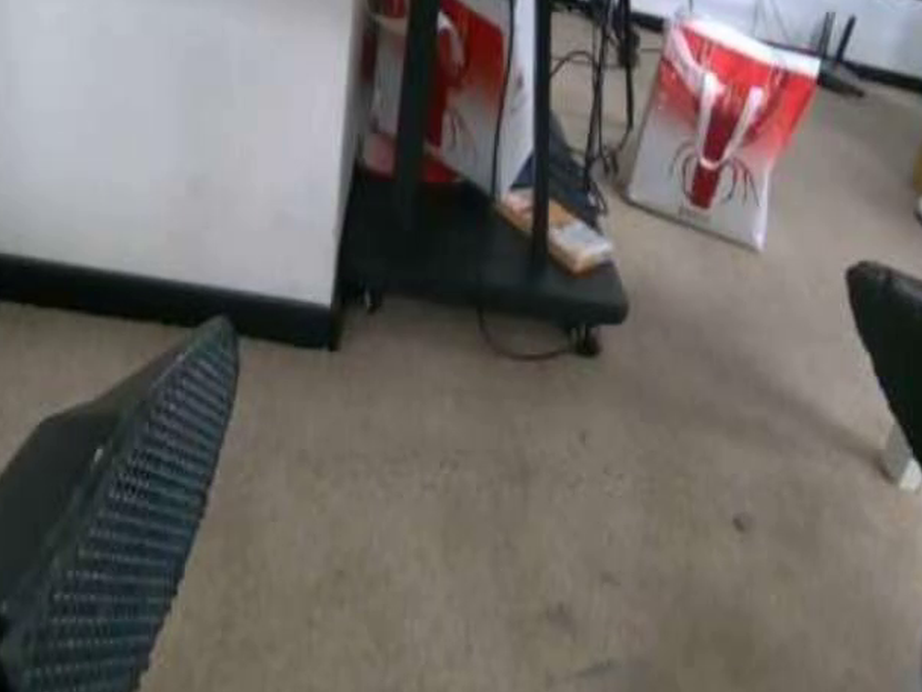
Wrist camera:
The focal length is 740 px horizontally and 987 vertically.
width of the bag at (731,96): 0.26 m
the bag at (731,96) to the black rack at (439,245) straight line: 0.67 m
